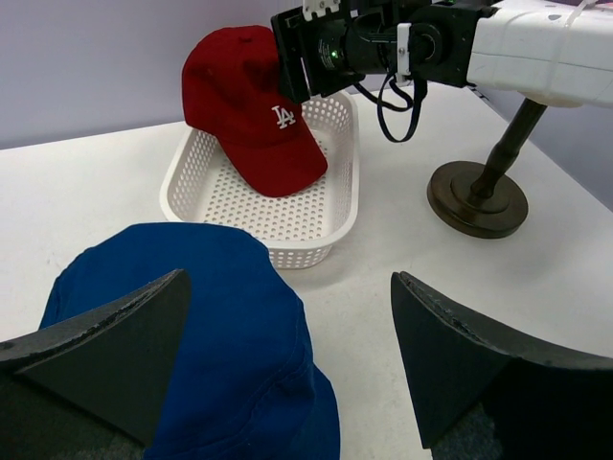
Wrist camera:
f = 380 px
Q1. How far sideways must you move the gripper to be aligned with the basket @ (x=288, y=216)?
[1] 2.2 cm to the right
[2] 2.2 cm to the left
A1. [2] 2.2 cm to the left

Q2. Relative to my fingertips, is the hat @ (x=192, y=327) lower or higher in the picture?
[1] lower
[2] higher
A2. [1] lower

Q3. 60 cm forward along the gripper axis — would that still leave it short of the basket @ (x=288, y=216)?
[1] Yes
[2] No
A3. [2] No

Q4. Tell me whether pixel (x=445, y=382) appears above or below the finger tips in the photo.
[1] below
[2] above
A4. [1] below

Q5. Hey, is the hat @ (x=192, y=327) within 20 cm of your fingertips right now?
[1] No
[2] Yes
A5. [2] Yes

